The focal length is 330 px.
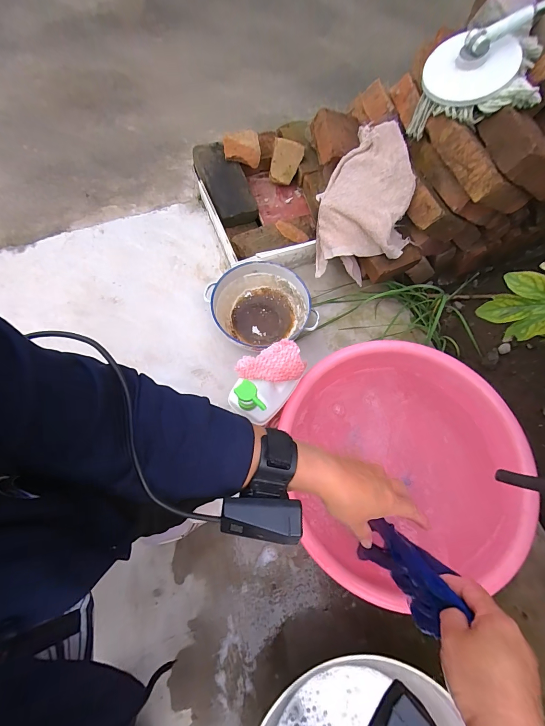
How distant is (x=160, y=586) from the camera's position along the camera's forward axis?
0.62 m

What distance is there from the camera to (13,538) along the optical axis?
178 millimetres

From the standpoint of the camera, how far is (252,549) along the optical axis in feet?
2.12

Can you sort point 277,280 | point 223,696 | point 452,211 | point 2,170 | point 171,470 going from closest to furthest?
point 171,470 → point 223,696 → point 452,211 → point 277,280 → point 2,170

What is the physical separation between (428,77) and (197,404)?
0.83 m

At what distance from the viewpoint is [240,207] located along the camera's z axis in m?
0.97

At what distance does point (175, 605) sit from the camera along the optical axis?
0.61 meters

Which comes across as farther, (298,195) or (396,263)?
(298,195)

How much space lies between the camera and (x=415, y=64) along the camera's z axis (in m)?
0.79

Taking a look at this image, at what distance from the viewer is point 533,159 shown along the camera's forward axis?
0.52 metres

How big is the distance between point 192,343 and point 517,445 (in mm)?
722

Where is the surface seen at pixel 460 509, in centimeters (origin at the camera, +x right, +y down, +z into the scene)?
(33.3, 25.9, 57.6)

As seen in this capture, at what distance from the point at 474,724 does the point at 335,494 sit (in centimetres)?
16.1

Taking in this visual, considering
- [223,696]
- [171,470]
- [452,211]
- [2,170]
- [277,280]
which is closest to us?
[171,470]

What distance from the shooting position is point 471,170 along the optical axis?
60.7cm

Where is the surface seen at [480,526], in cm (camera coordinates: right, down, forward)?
(35.4, 27.8, 55.3)

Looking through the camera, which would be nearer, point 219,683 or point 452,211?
point 219,683

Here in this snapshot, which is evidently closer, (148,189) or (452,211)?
(452,211)

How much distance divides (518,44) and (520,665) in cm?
93.4

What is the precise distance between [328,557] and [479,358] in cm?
66.6

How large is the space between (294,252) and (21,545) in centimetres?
81.8

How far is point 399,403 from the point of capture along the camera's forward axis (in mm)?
666

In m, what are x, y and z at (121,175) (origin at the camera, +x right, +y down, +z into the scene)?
(-0.472, -0.584, 1.014)
